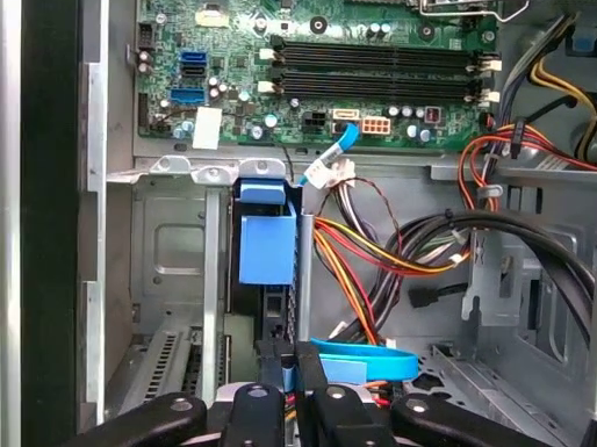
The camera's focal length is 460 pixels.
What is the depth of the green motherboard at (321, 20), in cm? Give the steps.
Actual span ≈ 24.2 cm
Edges: (138, 15), (494, 25)
Span in pixels = √((494 - 138)² + (25 - 15)²) = 356 px
Distance from the camera = focal length × actual span / span in pixels = 460 × 24.2 / 356 = 31.3 cm
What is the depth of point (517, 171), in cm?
28.0
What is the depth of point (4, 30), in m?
0.32
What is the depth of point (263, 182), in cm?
17.2
